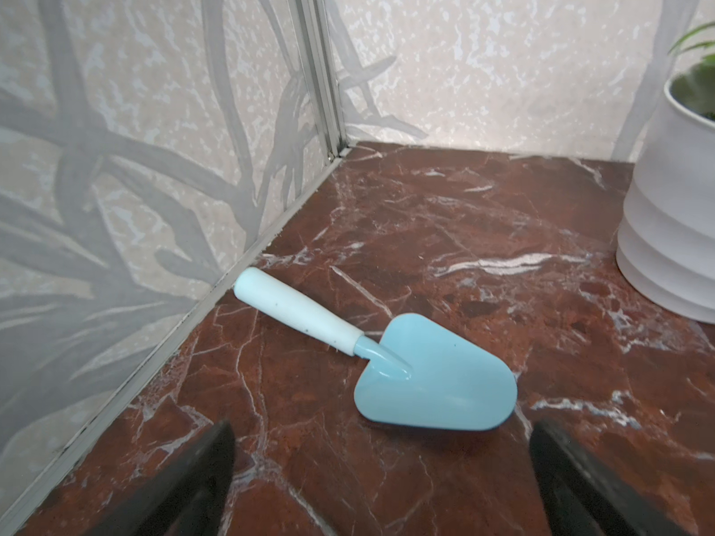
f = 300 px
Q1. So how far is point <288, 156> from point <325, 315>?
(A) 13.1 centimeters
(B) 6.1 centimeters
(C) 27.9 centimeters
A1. C

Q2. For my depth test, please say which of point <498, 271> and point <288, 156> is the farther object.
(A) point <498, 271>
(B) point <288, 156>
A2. B

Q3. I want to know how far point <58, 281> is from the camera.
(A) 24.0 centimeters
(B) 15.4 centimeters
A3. A

